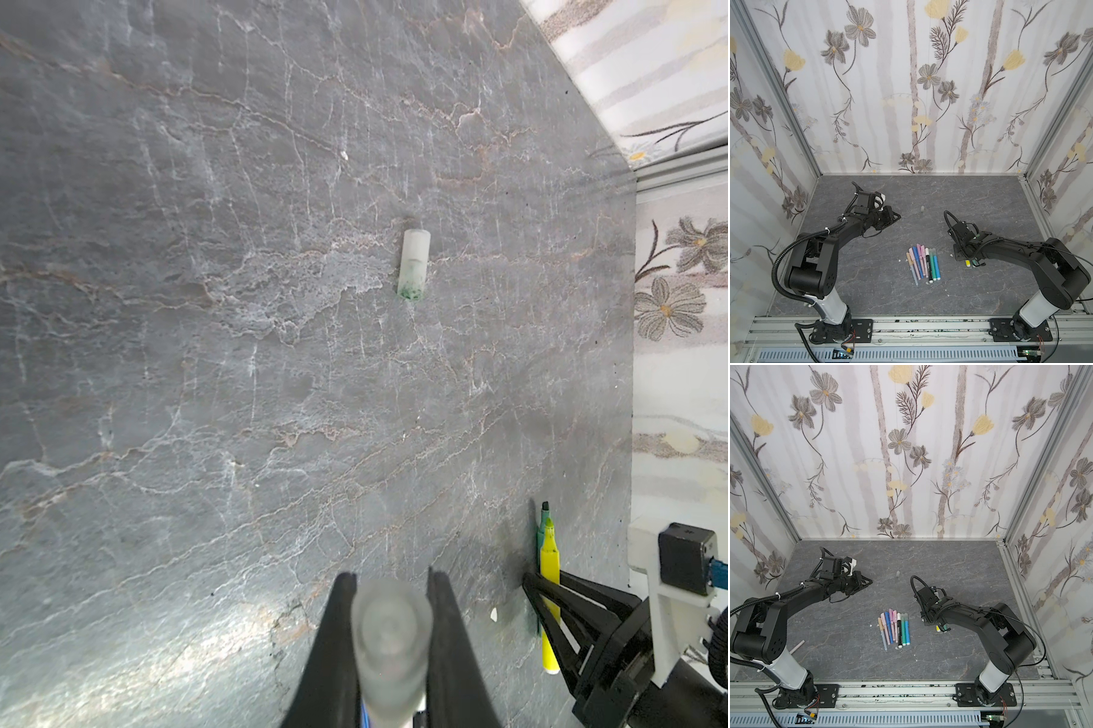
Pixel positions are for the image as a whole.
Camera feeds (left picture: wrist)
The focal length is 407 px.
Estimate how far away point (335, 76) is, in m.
0.201
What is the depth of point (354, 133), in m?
0.210
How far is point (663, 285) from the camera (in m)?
0.688
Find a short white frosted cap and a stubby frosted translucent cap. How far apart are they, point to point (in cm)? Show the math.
Short white frosted cap: pixel (412, 265), depth ≈ 23.1 cm
Stubby frosted translucent cap: pixel (391, 629), depth ≈ 7.4 cm
Offset across the image ≈ 9.6 cm
Depth offset = 23.1 - 7.4 = 15.7 cm
Straight-line distance = sqrt(offset across the image^2 + depth offset^2) = sqrt(9.6^2 + 15.7^2) = 18.4 cm
